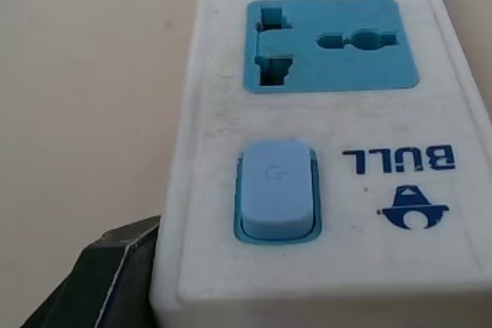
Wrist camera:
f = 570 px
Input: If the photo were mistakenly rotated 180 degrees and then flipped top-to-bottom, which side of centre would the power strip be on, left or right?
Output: Left.
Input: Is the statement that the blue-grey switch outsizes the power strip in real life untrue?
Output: Yes.
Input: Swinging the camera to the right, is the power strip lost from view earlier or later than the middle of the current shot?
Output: Later.
